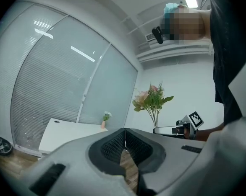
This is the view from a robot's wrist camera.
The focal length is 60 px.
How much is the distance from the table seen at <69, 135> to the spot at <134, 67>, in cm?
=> 189.0 cm
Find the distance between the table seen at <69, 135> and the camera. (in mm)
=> 456 mm
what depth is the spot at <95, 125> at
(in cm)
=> 98.6 cm
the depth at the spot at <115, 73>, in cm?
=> 123.6 cm
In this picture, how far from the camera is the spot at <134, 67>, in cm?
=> 164.5 cm
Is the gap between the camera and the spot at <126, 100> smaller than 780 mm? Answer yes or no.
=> No
